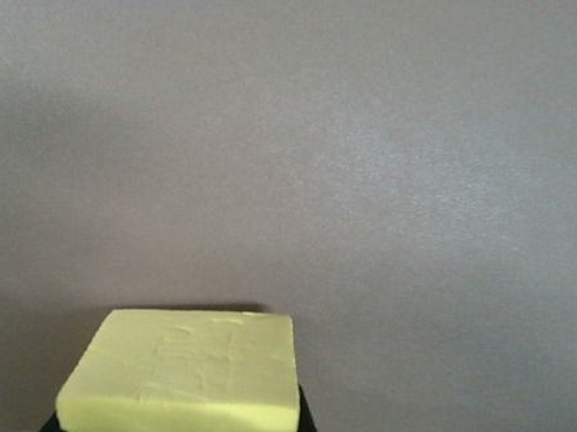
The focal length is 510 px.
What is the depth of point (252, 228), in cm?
17.8
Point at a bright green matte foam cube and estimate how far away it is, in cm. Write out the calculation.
Position in the image: (179, 400)
Endpoints: (61, 424), (296, 424)
Size in pixels = 296 - 61 = 235 px
True size ≈ 5.8 cm
Depth = focal length * true size / size in pixels = 510 * 5.8 / 235 = 12.6 cm
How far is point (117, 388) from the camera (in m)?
0.128
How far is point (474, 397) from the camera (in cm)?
19.8
